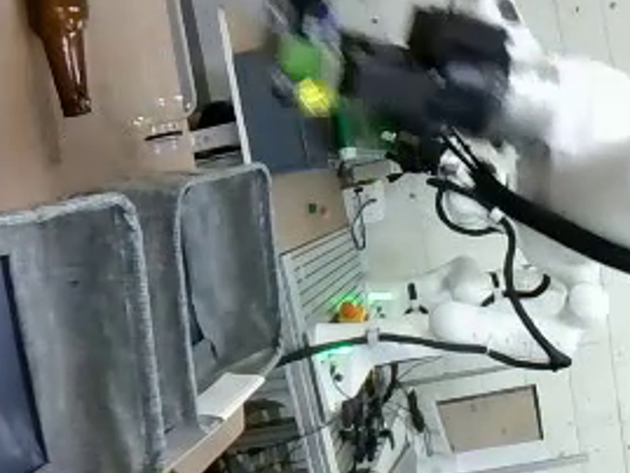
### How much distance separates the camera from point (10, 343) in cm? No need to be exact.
60 centimeters

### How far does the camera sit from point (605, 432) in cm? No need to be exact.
254 centimeters

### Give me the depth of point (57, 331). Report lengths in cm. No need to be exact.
62 centimeters

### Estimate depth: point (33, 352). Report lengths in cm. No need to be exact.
61 centimeters

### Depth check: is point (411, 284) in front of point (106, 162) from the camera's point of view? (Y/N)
N

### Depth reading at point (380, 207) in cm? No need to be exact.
257 centimeters

